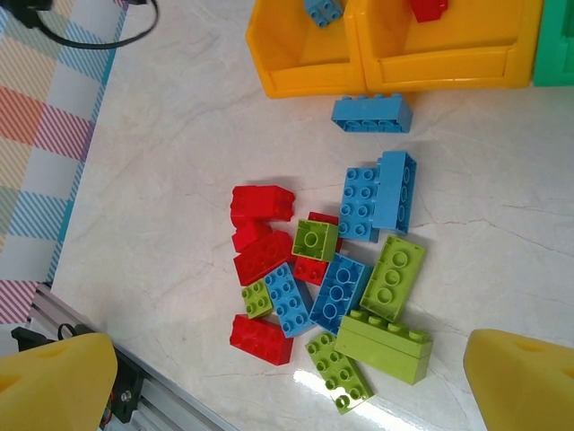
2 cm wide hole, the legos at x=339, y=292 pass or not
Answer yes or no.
No.
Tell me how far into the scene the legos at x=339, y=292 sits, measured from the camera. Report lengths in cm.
30.8
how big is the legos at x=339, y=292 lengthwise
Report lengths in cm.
6.4
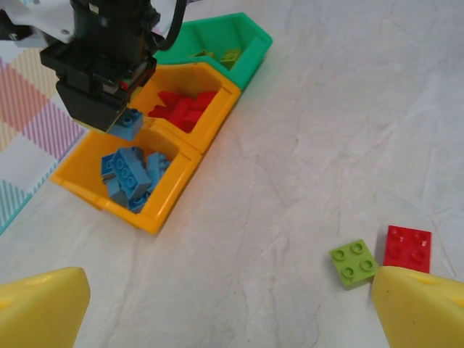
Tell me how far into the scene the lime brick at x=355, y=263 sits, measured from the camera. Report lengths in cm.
23.9
